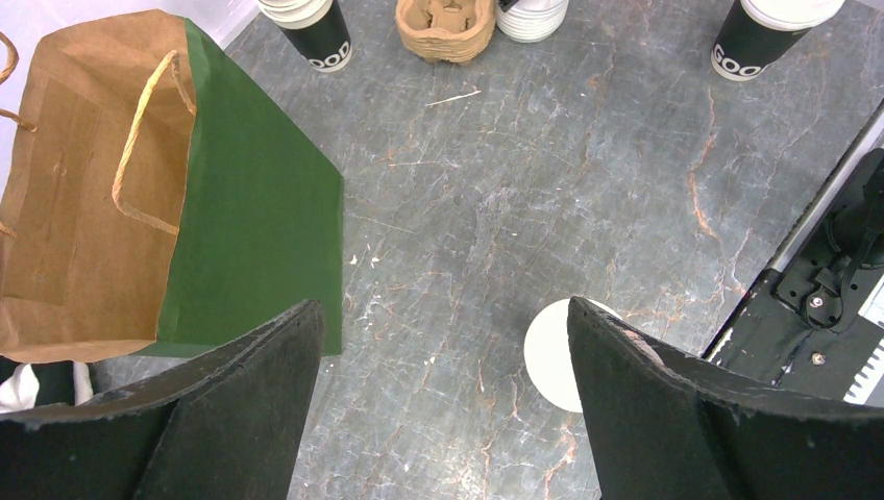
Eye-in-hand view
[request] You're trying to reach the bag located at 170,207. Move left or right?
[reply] left
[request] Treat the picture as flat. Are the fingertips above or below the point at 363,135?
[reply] below
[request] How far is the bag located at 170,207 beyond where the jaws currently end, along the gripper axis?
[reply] 8.2 inches
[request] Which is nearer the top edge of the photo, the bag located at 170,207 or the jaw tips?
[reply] the bag located at 170,207
